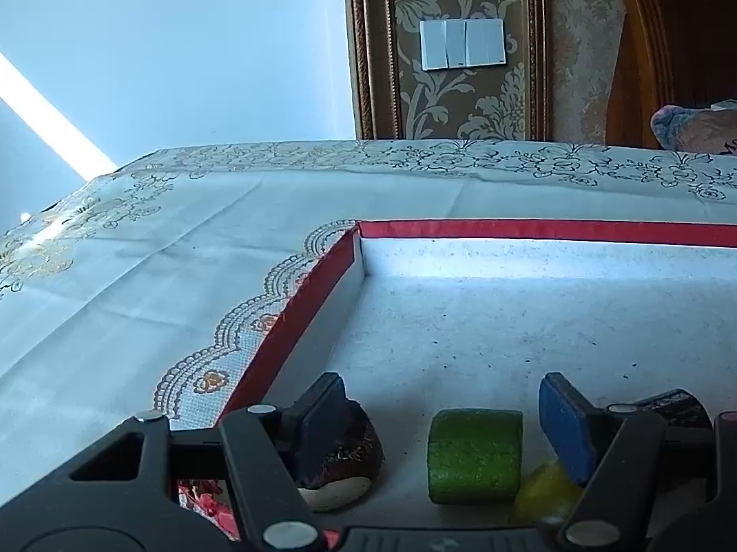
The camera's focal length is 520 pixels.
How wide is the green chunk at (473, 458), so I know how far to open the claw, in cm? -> 2.9 centimetres, roughly.
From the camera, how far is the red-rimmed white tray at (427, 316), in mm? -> Depth: 270 millimetres.
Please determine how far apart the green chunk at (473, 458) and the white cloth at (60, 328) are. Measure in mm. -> Somewhere around 281 millimetres.
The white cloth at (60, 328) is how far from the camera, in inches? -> That's 10.4 inches.
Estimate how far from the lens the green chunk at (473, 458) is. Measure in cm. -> 15.2 centimetres.
